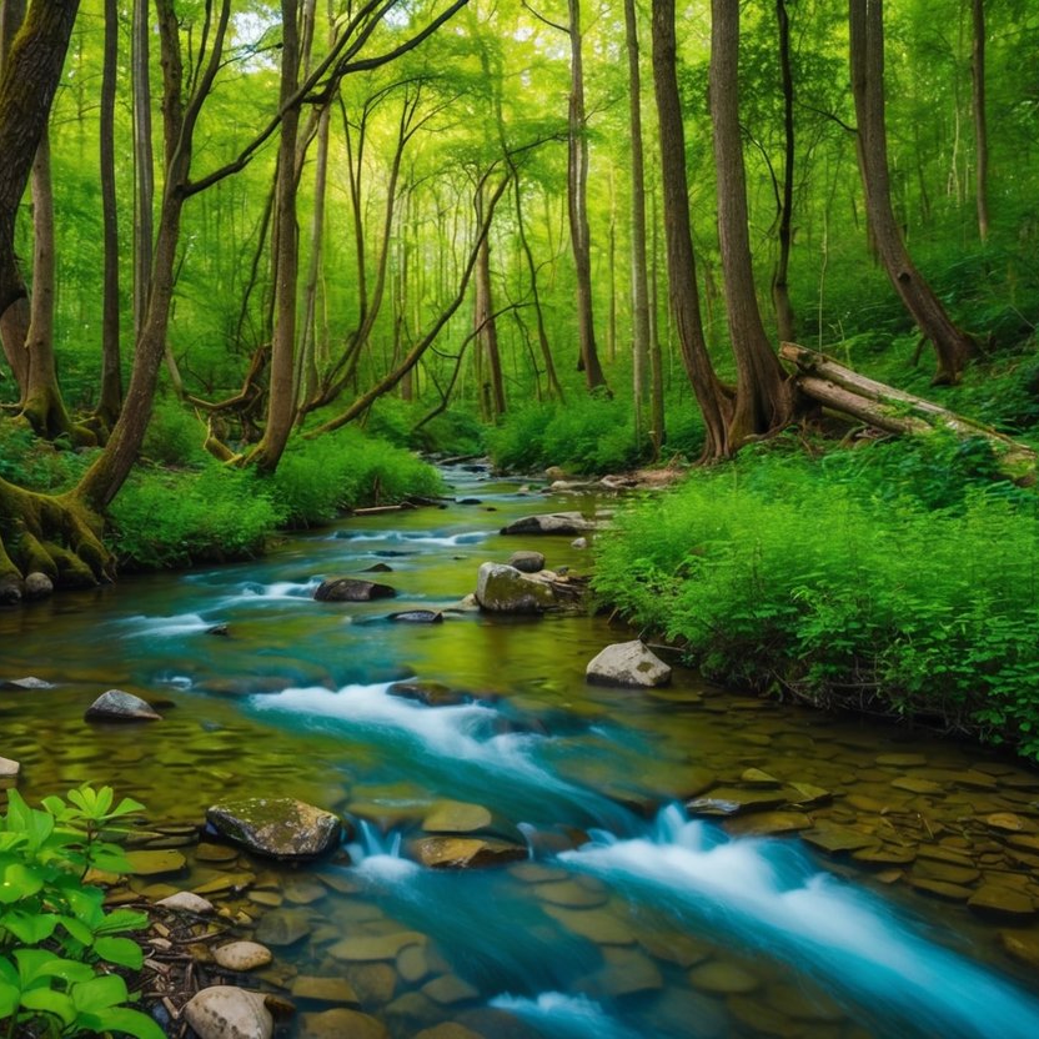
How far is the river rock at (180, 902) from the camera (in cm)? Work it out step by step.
Edges: (154, 902), (214, 910)
True span ≈ 21.9 cm
Span in the image = √((214 − 154)² + (910 − 902)²) = 61 px
Focal length ≈ 810 px
Distance = focal length × true span ÷ span in the image = 810 × 21.9 ÷ 61 = 290.8 cm
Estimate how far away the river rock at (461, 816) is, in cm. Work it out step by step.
Edges: (423, 819), (492, 818)
True span ≈ 34.2 cm
Span in the image = √((492 − 423)² + (819 − 818)²) = 69 px
Distance = focal length × true span ÷ span in the image = 810 × 34.2 ÷ 69 = 401.5 cm
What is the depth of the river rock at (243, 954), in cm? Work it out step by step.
Edges: (214, 960), (271, 953)
True span ≈ 19.3 cm
Span in the image = √((271 − 214)² + (960 − 953)²) = 57 px
Distance = focal length × true span ÷ span in the image = 810 × 19.3 ÷ 57 = 274.3 cm
